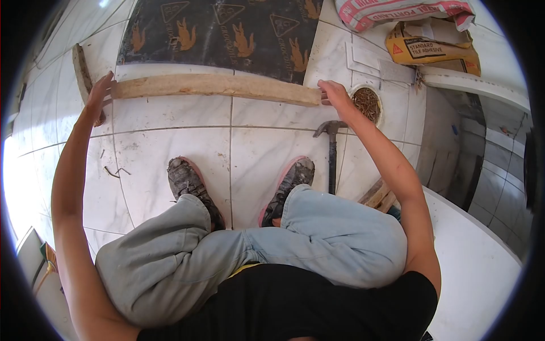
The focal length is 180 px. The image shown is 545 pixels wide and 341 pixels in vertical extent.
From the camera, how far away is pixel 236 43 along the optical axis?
377mm

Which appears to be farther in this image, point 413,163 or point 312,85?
point 413,163

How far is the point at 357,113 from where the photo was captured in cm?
36.4

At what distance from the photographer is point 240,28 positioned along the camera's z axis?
1.171 feet

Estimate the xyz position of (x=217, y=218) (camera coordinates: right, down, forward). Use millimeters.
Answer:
(-150, 132, 464)

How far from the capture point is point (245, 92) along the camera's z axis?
0.390 metres

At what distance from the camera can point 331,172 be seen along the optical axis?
0.597 m

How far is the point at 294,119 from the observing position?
51.7 cm

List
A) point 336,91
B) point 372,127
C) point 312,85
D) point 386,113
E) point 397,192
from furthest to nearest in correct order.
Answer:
point 386,113, point 312,85, point 336,91, point 372,127, point 397,192

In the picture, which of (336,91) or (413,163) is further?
(413,163)

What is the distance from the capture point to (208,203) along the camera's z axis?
1.451ft

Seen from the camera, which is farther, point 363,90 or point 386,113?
point 386,113

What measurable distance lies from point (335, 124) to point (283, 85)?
225 mm

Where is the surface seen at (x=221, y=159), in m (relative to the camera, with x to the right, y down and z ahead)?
(-0.147, -0.036, 0.505)

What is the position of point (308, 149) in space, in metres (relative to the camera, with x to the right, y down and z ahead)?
(0.122, -0.071, 0.566)

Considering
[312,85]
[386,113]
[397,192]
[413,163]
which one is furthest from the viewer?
[413,163]

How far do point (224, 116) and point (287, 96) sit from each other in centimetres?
18.2

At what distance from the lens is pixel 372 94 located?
535 millimetres

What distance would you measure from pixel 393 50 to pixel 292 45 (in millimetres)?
477

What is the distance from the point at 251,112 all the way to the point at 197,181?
0.808ft

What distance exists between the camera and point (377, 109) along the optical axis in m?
0.567

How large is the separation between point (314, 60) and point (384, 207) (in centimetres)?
71.0

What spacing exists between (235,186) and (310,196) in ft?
0.850
